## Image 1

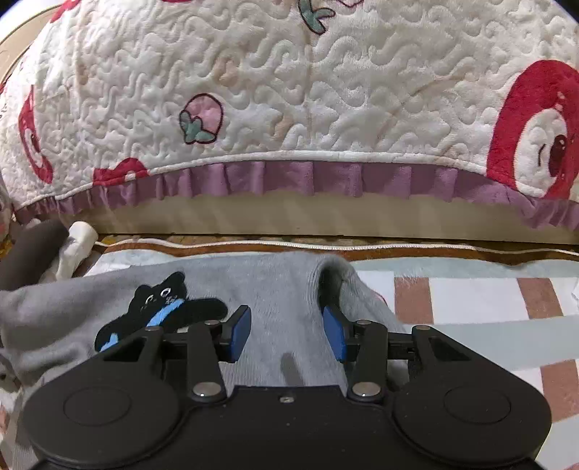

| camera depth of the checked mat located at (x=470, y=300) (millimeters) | 266 |
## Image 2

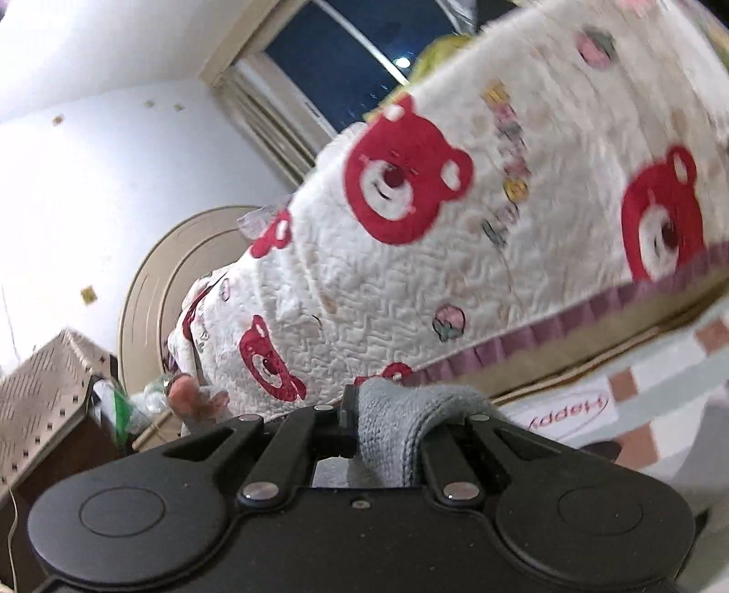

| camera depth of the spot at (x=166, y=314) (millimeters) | 1375 |
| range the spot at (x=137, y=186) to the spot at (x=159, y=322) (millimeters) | 833 |
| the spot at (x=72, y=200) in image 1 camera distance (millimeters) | 436 |
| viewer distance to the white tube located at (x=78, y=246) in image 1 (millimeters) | 412 |
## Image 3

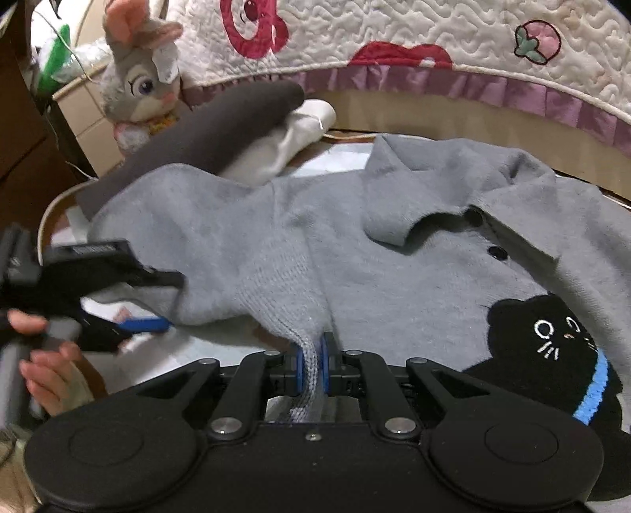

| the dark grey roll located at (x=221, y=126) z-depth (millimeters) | 350 |
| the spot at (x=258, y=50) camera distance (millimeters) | 505 |
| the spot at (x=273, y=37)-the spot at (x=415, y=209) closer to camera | spot at (x=415, y=209) |
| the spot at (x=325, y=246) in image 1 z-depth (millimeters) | 369 |
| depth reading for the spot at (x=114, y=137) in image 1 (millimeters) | 327 |
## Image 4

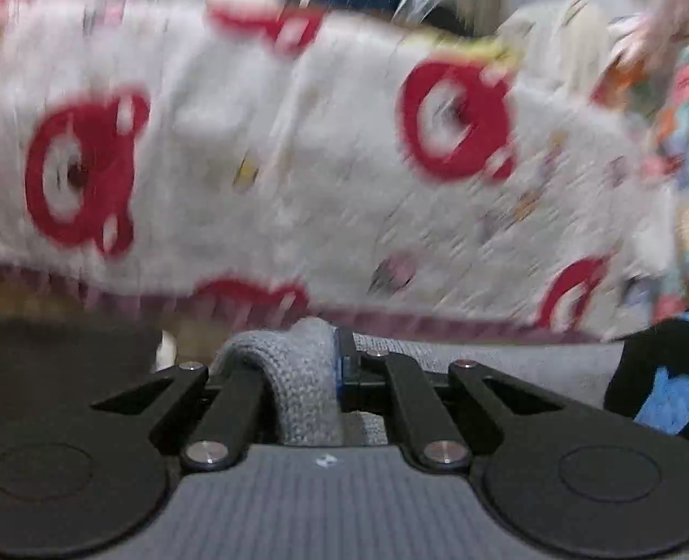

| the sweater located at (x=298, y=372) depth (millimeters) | 99 |
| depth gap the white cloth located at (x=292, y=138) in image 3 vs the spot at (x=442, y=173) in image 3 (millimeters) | 114 |
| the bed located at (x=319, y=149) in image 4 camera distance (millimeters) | 554 |
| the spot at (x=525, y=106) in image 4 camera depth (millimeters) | 618 |
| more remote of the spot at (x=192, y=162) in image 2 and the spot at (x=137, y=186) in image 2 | spot at (x=192, y=162) in image 2 |
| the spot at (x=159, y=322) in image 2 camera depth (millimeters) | 1343 |
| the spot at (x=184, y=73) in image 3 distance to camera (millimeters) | 576 |
